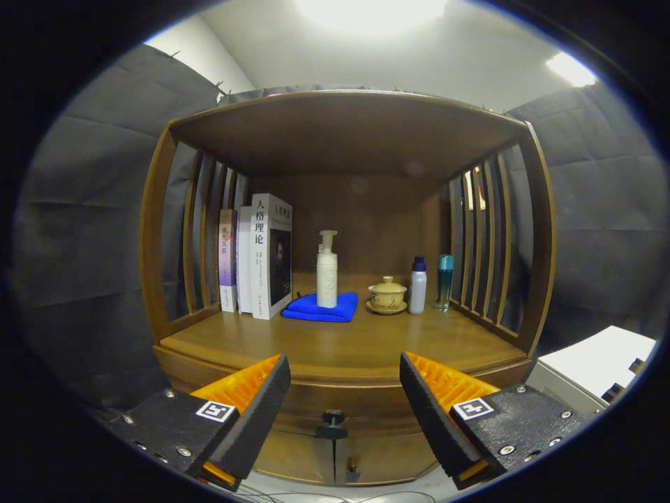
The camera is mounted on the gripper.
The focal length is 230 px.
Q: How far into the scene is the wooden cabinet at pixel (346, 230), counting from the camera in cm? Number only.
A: 56.8
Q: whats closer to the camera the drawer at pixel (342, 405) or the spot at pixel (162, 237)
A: drawer at pixel (342, 405)
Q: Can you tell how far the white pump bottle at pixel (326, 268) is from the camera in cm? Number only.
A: 46.4
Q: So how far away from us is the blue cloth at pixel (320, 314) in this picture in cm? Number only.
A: 41.9
